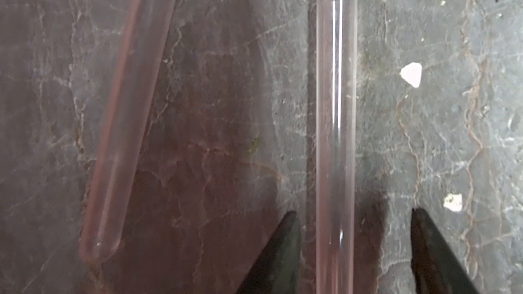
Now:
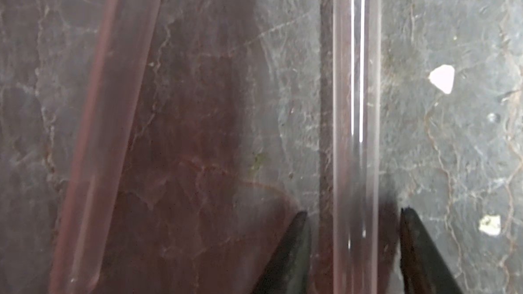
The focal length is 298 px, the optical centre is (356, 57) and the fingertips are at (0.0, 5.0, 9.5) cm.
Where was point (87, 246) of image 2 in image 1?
[110, 216]
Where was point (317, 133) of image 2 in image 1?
[305, 121]
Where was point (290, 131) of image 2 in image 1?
[282, 119]
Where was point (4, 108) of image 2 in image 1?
[42, 97]
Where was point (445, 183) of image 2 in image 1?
[414, 165]
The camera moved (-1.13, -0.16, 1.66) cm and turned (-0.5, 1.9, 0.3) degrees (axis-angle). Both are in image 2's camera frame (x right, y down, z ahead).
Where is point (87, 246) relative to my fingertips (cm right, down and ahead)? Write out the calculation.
In image 1: (110, 216)
Lens distortion: small
Without the rotation = (110, 216) rotated by (0.5, -1.9, -0.3) degrees = (95, 218)
Shift in y = 218 - 246 = -28 px
Pixels from centre = 218 - 57 = 161 px
Depth = (focal length × move down - pixels from centre × move ahead) / shift = (298 × (-0.16) - 161 × 1.66) / (-28) = (-47.68 - 267.26) / (-28) = -314.94 / (-28) = 11.2 cm
Right of the camera ≈ -10.2 cm
Down from the camera ≈ 6.7 cm
Offset = (right, down, depth) - fingertips = (-10.2, 6.7, 11.2) - (0.0, 5.0, 9.5) = (-10.2, 1.7, 1.7) cm
Between the fingers? no
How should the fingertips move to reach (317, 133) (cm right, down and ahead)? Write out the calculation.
In image 1: (305, 121)
Lens distortion: small
Without the rotation = (305, 121) rotated by (0.5, -1.9, -0.3) degrees = (295, 119)
Shift in x = 295 - 317 = -22 px
Pixels from centre = 295 - 356 = -61 px
Depth = (focal length × move right - pixels from centre × move ahead) / shift = (298 × (-1.13) - (-61) × 1.66) / (-22) = (-336.74 - (-101.26)) / (-22) = -235.48 / (-22) = 10.7 cm
Right of the camera = (x - centre x) × depth / focal length = (317 - 356) × 10.7 / 298 = -1.4 cm
Down from the camera = (y - centre y) × depth / focal length = (133 - 57) × 10.7 / 298 = 2.7 cm
Offset = (right, down, depth) - fingertips = (-1.4, 2.7, 10.7) - (0.0, 5.0, 9.5) = (-1.4, -2.3, 1.2) cm
Between the fingers? no
